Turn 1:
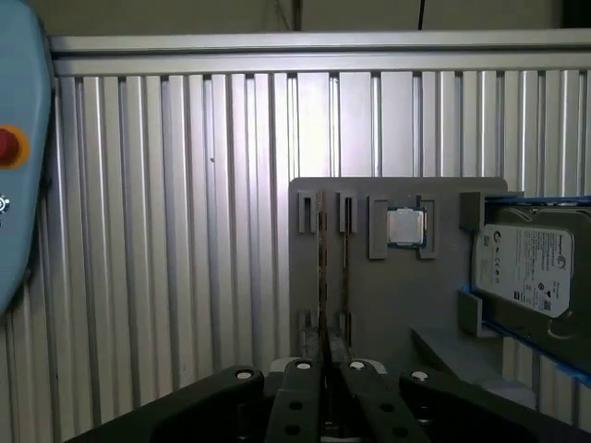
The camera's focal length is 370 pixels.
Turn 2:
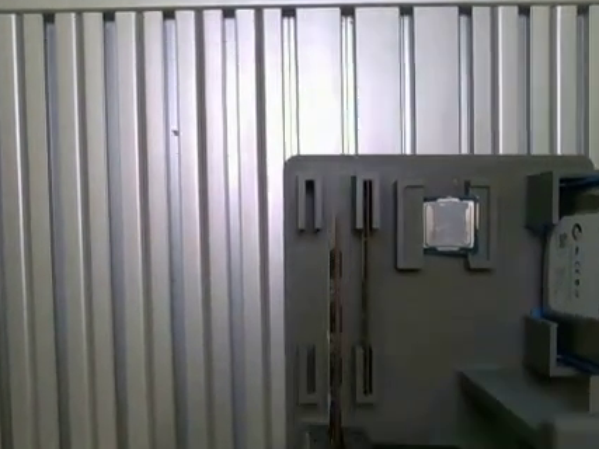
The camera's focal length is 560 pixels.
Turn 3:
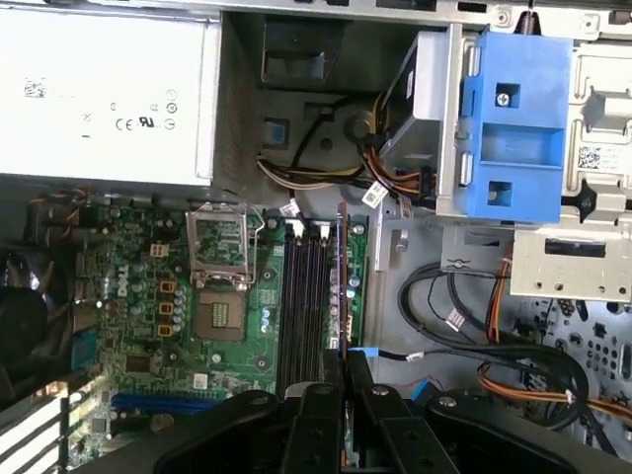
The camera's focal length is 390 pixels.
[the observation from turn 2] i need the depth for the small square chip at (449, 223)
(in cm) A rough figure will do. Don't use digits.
Thirty-six centimetres.
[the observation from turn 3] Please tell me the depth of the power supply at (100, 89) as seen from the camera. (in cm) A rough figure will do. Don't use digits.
Eighteen centimetres.
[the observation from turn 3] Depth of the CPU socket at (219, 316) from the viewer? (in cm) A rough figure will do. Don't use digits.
Thirty-three centimetres.
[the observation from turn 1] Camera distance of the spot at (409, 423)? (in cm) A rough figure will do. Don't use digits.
Eight centimetres.
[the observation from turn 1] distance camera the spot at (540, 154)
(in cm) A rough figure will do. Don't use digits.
Thirty-five centimetres.
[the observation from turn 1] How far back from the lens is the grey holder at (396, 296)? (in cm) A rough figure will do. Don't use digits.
Thirty-four centimetres.
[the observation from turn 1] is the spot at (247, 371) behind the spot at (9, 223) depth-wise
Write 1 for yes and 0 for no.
0
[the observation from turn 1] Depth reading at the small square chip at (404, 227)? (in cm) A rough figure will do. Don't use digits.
Thirty-three centimetres.
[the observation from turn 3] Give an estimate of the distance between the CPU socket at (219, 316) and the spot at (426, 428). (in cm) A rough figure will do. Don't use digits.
Twenty-six centimetres.
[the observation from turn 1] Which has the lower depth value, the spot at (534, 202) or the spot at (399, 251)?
The spot at (534, 202).
